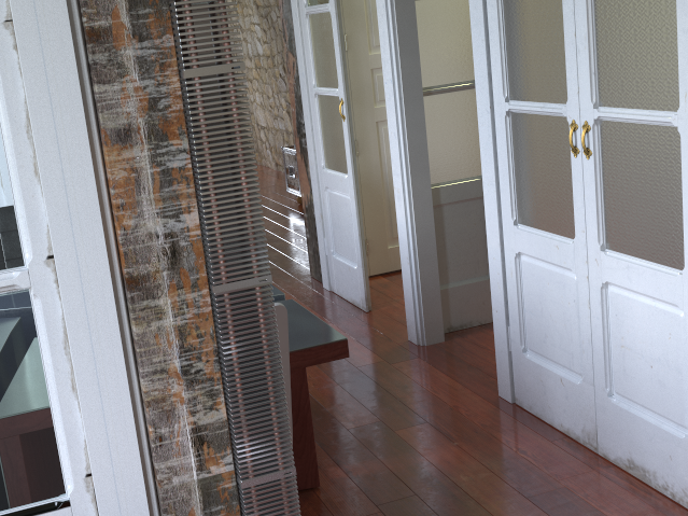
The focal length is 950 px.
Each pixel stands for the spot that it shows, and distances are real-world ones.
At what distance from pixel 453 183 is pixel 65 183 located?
120 inches

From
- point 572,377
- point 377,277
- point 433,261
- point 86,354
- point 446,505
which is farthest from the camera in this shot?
point 377,277

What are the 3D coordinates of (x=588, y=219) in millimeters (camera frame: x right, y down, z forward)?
(778, -125, 3113)

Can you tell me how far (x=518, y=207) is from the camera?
352cm

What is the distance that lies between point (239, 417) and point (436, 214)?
9.29 ft

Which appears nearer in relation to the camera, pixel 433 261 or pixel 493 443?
pixel 493 443

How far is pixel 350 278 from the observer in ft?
17.2

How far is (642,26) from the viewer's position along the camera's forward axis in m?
2.73

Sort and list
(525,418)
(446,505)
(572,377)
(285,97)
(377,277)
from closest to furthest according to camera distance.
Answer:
(446,505) < (572,377) < (525,418) < (377,277) < (285,97)

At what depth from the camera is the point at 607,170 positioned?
3.00 metres

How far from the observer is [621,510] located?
2979mm

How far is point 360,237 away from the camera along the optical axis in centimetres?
500

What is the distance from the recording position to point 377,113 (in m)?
5.56

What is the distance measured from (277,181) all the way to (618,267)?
6764mm

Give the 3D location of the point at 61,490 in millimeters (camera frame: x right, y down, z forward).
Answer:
(-533, 440, 1783)

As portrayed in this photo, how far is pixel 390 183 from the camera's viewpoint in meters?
5.68

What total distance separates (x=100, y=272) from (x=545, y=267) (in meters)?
2.07

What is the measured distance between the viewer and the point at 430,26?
14.2ft

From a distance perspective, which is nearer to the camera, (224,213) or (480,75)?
(224,213)

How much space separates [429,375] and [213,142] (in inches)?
103

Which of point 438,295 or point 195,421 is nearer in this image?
point 195,421

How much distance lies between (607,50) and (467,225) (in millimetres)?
1803

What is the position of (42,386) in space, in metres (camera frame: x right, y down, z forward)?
(-0.56, 0.24, 1.73)
